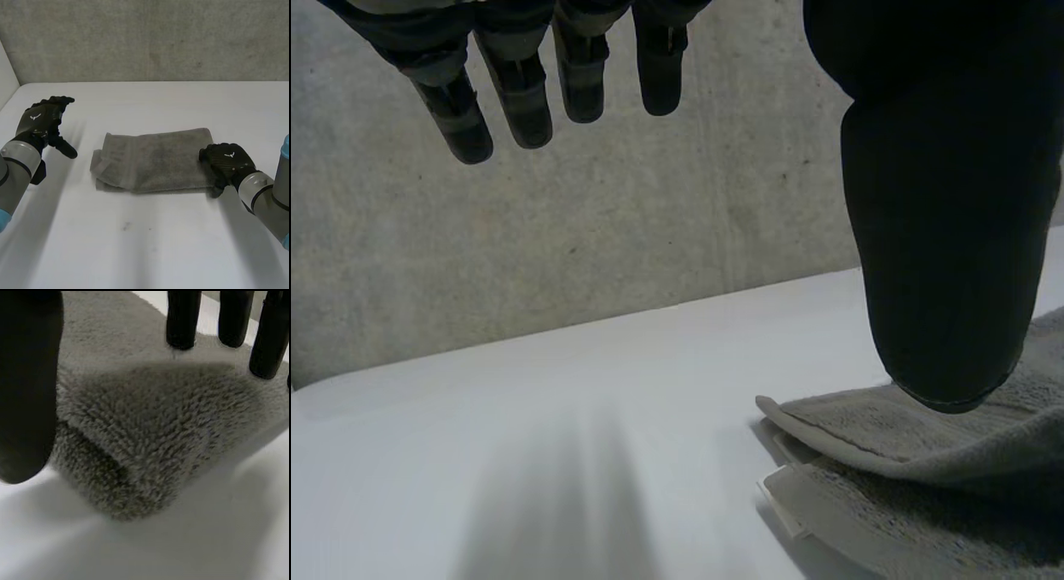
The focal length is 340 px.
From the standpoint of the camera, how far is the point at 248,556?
23.0 centimetres

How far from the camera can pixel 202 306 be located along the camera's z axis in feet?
2.016

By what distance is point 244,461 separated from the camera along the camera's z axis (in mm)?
301

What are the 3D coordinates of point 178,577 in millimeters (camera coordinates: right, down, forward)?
(22, 90, 210)

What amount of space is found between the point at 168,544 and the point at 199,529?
27 millimetres

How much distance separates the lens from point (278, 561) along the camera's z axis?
0.231 m

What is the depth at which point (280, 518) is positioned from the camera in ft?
0.854

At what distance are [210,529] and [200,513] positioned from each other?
0.58 inches

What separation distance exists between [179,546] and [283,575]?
0.075 meters

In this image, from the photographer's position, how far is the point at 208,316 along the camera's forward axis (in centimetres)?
57.8

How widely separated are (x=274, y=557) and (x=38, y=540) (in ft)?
0.527

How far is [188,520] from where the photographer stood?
0.797 ft

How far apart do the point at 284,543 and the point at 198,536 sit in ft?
0.223

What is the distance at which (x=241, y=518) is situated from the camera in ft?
0.832

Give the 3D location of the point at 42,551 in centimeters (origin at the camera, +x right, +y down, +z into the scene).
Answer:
(-6.1, 7.0, 20.8)

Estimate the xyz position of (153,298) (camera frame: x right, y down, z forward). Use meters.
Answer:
(0.018, -0.248, 0.613)

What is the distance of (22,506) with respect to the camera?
0.228 meters
